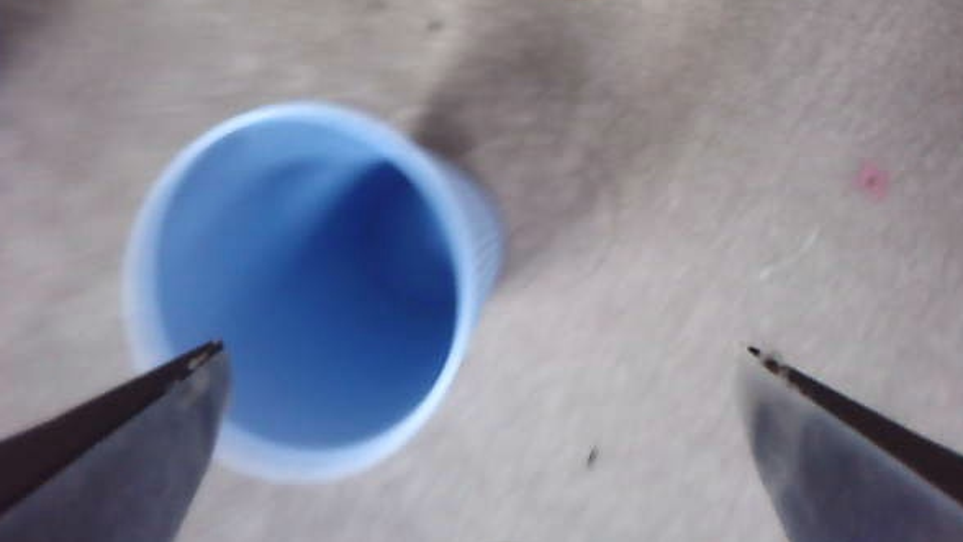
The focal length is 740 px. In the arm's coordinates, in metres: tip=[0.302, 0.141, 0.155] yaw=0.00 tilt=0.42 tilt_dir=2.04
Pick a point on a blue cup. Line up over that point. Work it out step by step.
Blue cup: at (305, 239)
Spot straight below the gripper: (576, 303)
Error right in the image ≈ -0.085 m
Error up in the image ≈ 0.022 m
Image right, in the arm's axes = (cos(yaw), sin(yaw)) = (cos(0.00), sin(0.00)) = (1.000, 0.000)
Image up, in the arm's axes = (-sin(yaw), cos(yaw)) = (0.000, 1.000)
Move = error right * image right + error up * image up = -0.085 * (1.000, 0.000) + 0.022 * (0.000, 1.000) = (-0.085, 0.022) m
New position = tip + move = (0.302, 0.141) + (-0.085, 0.022) = (0.217, 0.163) m
Distance to move = sqrt((-0.085)^2 + 0.022^2) = 0.088 m
Lined up before the move (within 0.02 m)? 0.088 >= 0.02, so no
